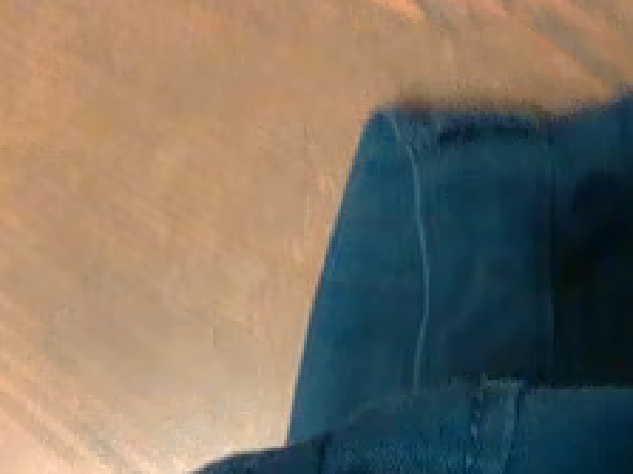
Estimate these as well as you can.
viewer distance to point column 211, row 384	29 cm
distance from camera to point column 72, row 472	29 cm
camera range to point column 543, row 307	28 cm
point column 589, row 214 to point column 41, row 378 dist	18 cm
